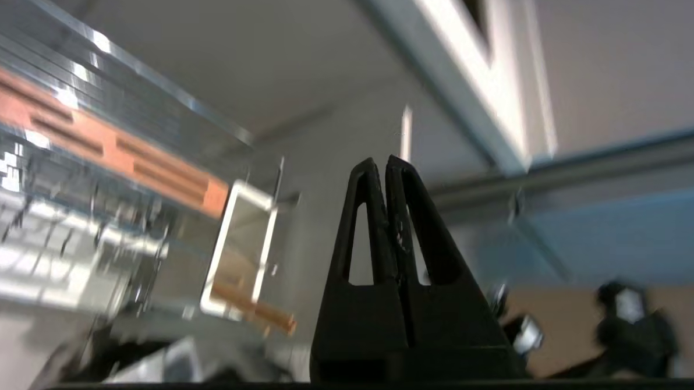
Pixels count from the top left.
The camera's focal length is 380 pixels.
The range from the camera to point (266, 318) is 18 inches.
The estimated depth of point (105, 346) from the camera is 30 inches.
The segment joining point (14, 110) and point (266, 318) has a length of 12 inches.
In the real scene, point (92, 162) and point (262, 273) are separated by 9 inches, point to point.
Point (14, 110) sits 12 inches from the camera.
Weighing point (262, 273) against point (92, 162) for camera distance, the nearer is point (92, 162).
